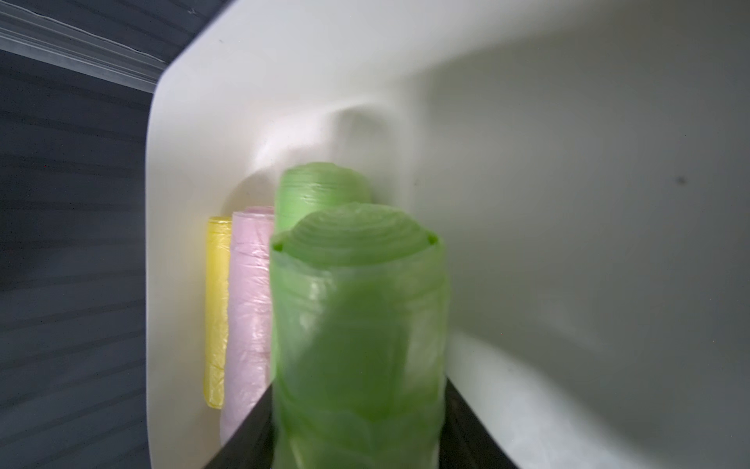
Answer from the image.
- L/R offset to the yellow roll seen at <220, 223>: left by 9.8cm
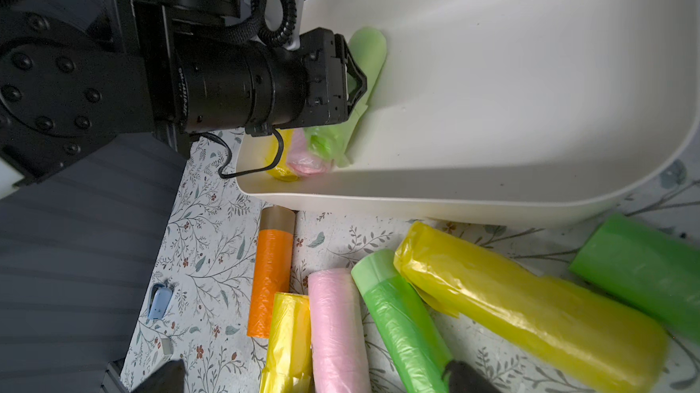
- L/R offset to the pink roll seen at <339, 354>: right by 1.7cm
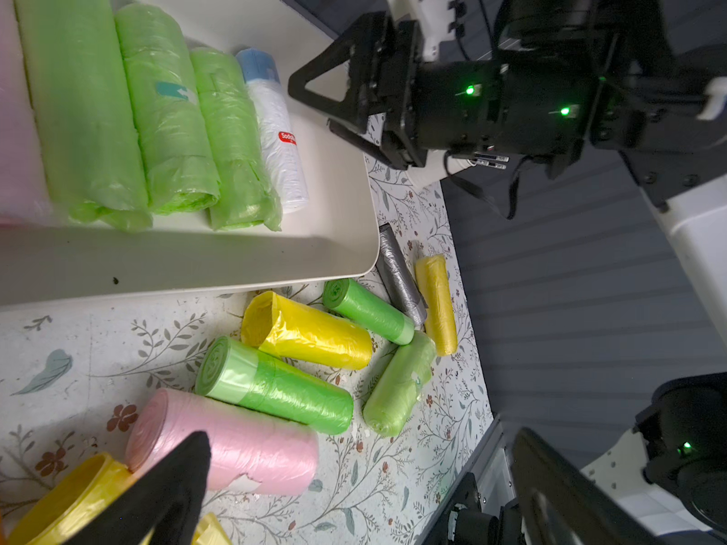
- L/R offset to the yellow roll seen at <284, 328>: left by 6.1cm
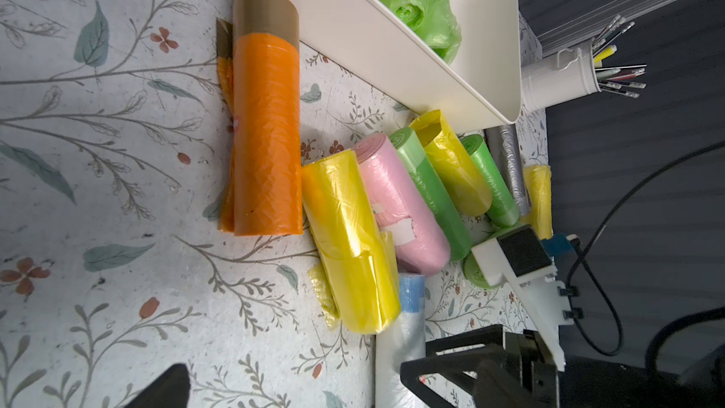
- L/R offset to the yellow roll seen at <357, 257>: right by 2.0cm
